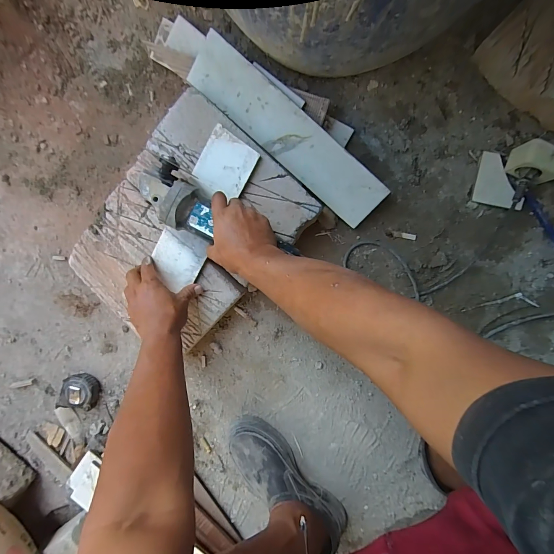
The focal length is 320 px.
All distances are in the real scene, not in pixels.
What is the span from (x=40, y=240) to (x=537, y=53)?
3.079 ft

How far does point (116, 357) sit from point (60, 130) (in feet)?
1.56

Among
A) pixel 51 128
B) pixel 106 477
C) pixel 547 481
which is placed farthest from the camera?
pixel 51 128

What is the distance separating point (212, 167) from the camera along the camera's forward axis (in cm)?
52.8

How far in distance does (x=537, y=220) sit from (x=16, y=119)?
1.01m

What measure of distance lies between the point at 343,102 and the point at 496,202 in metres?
0.32

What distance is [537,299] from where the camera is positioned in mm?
554

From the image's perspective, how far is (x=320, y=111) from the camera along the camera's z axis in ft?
1.76

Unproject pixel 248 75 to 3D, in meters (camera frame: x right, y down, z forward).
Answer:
(-0.048, -0.336, 0.527)

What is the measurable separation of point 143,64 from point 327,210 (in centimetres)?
44.8

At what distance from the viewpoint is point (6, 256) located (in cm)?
67.1

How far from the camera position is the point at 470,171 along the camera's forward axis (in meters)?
0.57

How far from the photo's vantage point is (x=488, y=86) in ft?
1.78

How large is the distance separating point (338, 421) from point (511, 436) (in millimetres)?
490

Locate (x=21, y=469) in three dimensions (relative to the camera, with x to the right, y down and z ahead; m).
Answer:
(-0.543, 0.409, 0.672)

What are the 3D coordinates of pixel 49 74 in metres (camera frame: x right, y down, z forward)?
(-0.436, -0.388, 0.606)

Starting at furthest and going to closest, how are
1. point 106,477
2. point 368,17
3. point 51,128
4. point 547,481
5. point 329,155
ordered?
1. point 51,128
2. point 329,155
3. point 368,17
4. point 106,477
5. point 547,481

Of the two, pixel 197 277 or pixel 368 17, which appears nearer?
pixel 368 17

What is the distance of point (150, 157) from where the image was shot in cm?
55.1

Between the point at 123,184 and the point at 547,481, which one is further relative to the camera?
the point at 123,184

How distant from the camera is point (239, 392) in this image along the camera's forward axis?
64.2cm

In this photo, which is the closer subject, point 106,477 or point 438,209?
point 106,477

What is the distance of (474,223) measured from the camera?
0.57m
